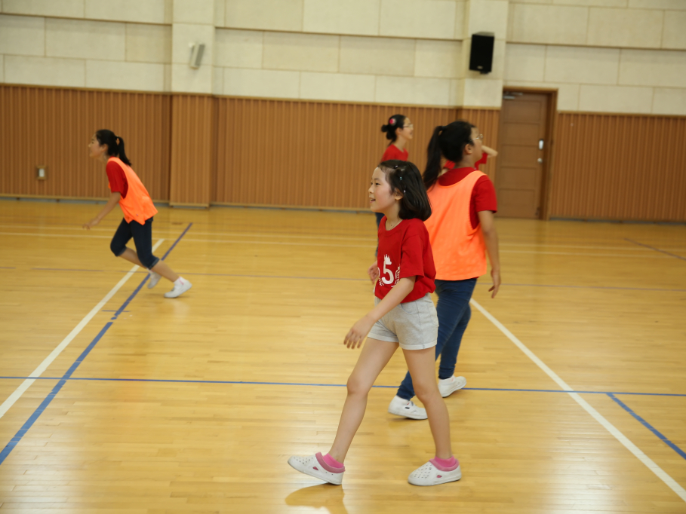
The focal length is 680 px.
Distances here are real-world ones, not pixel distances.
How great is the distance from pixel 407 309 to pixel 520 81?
1095cm

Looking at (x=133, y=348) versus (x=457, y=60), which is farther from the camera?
(x=457, y=60)

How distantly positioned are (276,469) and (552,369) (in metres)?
2.10

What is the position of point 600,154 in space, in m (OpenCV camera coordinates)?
(4.89, -1.94, 12.80)

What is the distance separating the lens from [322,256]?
7966mm

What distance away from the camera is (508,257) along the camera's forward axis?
27.6ft

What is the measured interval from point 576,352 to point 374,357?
2.43 metres

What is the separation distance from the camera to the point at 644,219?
13.0m

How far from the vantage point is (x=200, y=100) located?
466 inches

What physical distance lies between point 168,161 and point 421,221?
10.6m

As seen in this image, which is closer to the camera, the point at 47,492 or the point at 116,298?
the point at 47,492

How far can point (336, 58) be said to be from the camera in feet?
39.9

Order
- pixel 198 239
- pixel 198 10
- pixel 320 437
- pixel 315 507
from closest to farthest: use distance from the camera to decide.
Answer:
pixel 315 507
pixel 320 437
pixel 198 239
pixel 198 10

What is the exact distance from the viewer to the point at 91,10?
38.2 ft

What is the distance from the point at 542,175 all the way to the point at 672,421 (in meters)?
10.2

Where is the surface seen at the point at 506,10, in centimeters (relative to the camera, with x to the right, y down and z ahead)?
(284, -429, 1173)

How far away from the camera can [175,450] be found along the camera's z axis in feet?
9.27

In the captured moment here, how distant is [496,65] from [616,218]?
383 centimetres

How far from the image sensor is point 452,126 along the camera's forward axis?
312 cm

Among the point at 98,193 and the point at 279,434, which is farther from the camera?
the point at 98,193

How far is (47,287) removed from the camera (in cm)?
574

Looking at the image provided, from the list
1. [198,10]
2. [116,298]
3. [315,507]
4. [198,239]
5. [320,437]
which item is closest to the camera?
[315,507]

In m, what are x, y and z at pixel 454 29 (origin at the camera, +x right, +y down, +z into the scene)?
(2.00, -4.09, 12.12)
